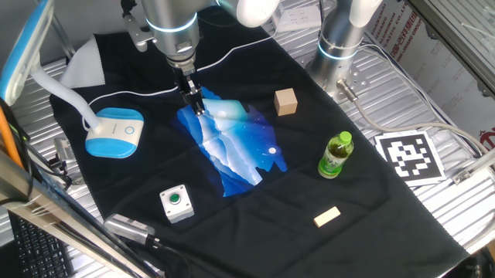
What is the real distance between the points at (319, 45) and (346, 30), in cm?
12.7
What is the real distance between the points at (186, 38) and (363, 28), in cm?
54.1
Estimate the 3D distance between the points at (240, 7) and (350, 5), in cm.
40.6
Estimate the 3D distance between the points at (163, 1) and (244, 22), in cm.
14.7
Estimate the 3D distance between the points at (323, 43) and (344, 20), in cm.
12.1
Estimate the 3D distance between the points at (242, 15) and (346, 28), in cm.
45.3
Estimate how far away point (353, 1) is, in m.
0.89
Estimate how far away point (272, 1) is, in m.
0.65
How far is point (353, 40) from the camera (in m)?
1.02
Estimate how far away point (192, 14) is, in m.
0.69
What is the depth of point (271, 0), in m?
0.65
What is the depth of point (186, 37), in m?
0.72
